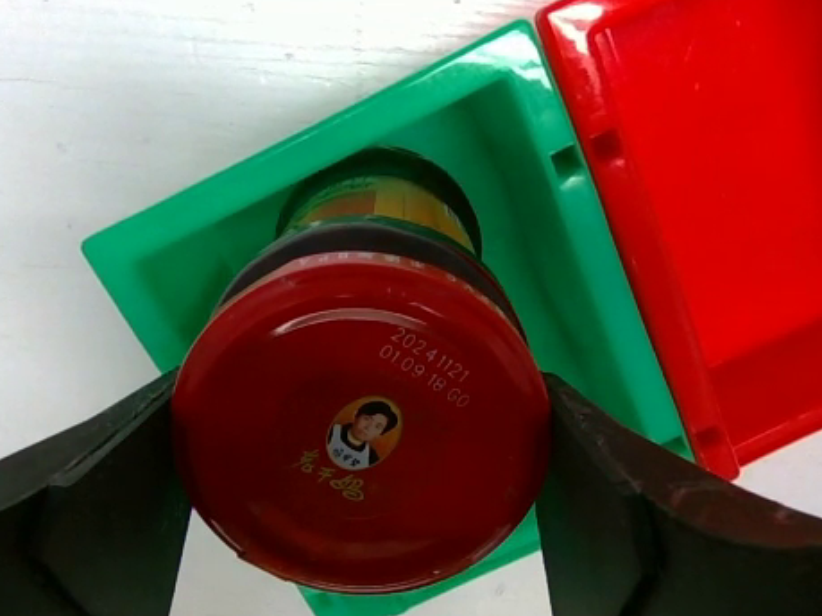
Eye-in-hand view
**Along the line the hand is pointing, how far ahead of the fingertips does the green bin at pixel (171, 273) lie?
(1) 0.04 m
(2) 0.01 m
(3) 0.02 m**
1

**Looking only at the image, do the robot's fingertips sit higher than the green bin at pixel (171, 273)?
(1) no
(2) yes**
1

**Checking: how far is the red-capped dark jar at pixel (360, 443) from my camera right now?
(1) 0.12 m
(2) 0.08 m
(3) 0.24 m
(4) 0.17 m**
1

